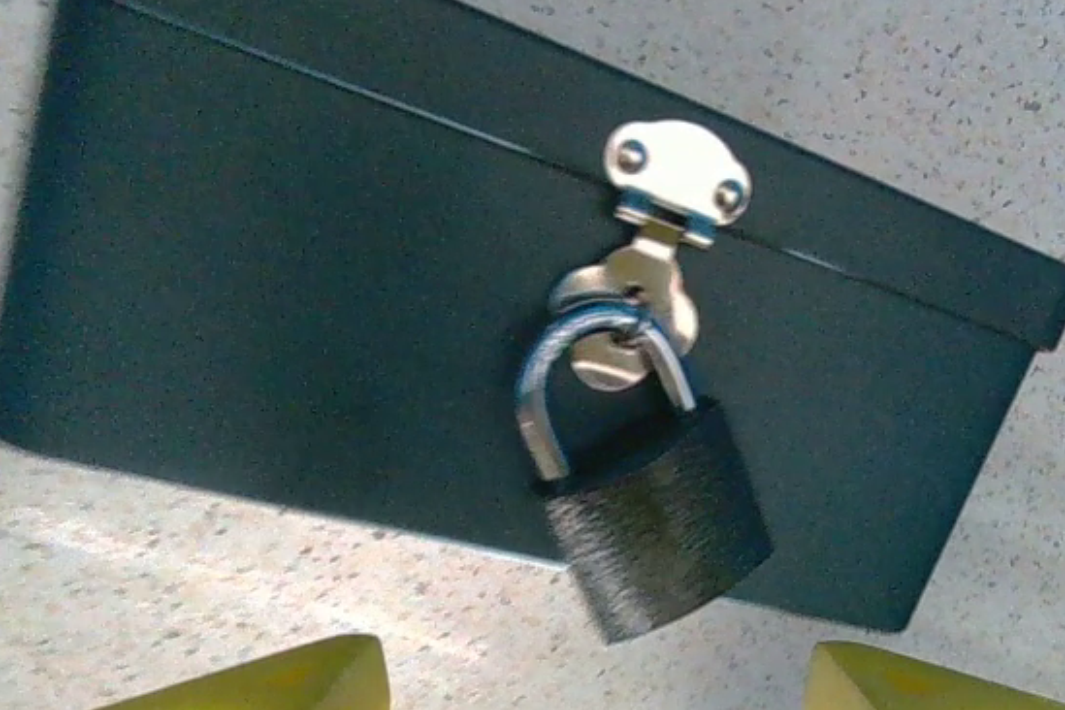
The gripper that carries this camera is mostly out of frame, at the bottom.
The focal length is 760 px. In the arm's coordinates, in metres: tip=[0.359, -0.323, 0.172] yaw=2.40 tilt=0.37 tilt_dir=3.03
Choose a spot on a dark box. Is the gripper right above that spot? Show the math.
Dark box: pixel (315, 288)
Where the gripper would land: (535, 563)
Gap right in the image ≈ -0.030 m
Gap up in the image ≈ 0.046 m
Image right, in the arm's axes = (cos(yaw), sin(yaw)) = (cos(2.40), sin(2.40)) = (-0.737, 0.675)
Image up, in the arm's axes = (-sin(yaw), cos(yaw)) = (-0.675, -0.737)
Move = gap right · image right + gap up · image up = -0.030 · (-0.737, 0.675) + 0.046 · (-0.675, -0.737) = (-0.009, -0.054) m
New position = tip + move = (0.359, -0.323) + (-0.009, -0.054) = (0.350, -0.377) m
Distance to move = √((-0.009)² + (-0.054)²) = 0.055 m
Lined up (within 0.02 m)? 0.055 ≥ 0.02, so no
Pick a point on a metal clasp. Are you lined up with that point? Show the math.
Metal clasp: pixel (676, 175)
Where the gripper would land: (535, 563)
Gap right in the image ≈ 0.021 m
Gap up in the image ≈ 0.061 m
Image right, in the arm's axes = (cos(yaw), sin(yaw)) = (cos(2.40), sin(2.40)) = (-0.737, 0.675)
Image up, in the arm's axes = (-sin(yaw), cos(yaw)) = (-0.675, -0.737)
Move = gap right · image right + gap up · image up = 0.021 · (-0.737, 0.675) + 0.061 · (-0.675, -0.737) = (-0.057, -0.031) m
New position = tip + move = (0.359, -0.323) + (-0.057, -0.031) = (0.302, -0.354) m
Distance to move = √((-0.057)² + (-0.031)²) = 0.065 m
Lined up (within 0.02 m)? 0.065 ≥ 0.02, so no
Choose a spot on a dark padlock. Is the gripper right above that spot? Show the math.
Dark padlock: pixel (662, 509)
Where the gripper would land: (535, 563)
Gap right in the image ≈ 0.016 m
Gap up in the image ≈ 0.013 m
Image right, in the arm's axes = (cos(yaw), sin(yaw)) = (cos(2.40), sin(2.40)) = (-0.737, 0.675)
Image up, in the arm's axes = (-sin(yaw), cos(yaw)) = (-0.675, -0.737)
Move = gap right · image right + gap up · image up = 0.016 · (-0.737, 0.675) + 0.013 · (-0.675, -0.737) = (-0.021, 0.001) m
New position = tip + move = (0.359, -0.323) + (-0.021, 0.001) = (0.338, -0.322) m
Distance to move = √((-0.021)² + 0.001²) = 0.021 m
Lined up (within 0.02 m)? 0.021 ≥ 0.02, so no
